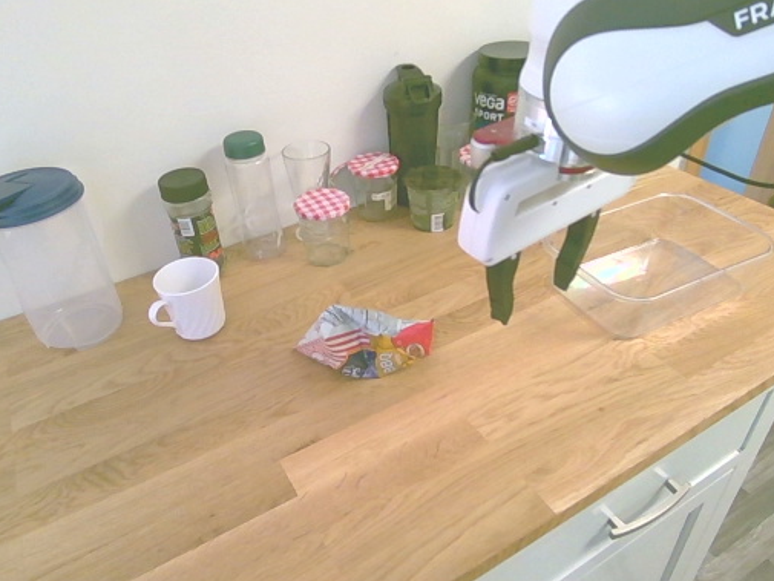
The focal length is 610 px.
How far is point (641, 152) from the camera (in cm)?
32.3
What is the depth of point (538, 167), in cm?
46.7
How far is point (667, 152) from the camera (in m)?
0.319
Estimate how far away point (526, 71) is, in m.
0.456
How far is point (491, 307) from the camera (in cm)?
58.3
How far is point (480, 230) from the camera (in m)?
0.472
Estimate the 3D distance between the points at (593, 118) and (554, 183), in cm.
16.9
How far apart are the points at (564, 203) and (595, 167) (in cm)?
3.9
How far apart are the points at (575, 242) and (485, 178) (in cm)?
17.2
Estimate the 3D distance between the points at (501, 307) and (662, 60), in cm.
30.1
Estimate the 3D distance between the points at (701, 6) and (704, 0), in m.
0.003
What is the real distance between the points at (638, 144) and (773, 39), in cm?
7.3
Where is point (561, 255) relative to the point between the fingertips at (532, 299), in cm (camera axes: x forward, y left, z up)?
-0.1, -2.9, 4.4
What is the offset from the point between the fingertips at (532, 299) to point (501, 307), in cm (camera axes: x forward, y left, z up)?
-3.8, 3.9, -0.6
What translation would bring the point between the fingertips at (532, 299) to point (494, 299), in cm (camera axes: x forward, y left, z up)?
-3.4, 4.5, 0.1
